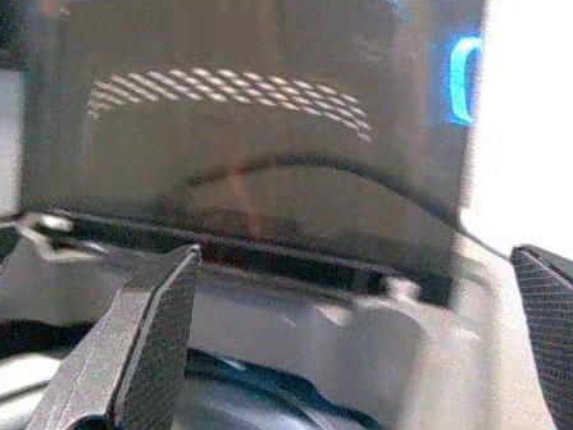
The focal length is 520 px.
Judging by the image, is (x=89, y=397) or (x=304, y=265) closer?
(x=89, y=397)

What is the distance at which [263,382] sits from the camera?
432 mm

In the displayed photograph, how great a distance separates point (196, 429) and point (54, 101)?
1.079ft

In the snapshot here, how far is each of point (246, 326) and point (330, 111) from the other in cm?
18.5

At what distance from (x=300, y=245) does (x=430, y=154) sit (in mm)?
122

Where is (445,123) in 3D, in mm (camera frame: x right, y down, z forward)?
(112, -65, 360)

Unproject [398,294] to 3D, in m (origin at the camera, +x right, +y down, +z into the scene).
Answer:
(0.082, 0.058, 0.382)

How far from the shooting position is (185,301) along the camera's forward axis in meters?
0.100

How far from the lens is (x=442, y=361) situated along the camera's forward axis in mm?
343

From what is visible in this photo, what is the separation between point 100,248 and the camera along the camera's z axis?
479 millimetres

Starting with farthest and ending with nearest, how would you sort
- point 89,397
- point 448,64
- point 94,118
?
point 94,118, point 448,64, point 89,397

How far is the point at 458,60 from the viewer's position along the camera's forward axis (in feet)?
1.156

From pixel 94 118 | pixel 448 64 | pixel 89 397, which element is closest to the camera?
pixel 89 397

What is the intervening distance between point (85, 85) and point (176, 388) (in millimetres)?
446

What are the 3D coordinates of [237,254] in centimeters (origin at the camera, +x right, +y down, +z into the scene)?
(-4.0, 3.2, 43.6)

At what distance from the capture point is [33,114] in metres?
0.505

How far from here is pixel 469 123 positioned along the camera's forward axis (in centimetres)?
35.5

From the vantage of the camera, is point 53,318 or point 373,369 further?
point 53,318

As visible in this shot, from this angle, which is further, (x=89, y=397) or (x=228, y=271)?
(x=228, y=271)

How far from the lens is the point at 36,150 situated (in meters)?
0.508

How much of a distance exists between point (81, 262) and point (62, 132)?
4.95 inches

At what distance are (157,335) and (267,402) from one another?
0.370 metres

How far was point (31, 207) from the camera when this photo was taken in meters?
0.513
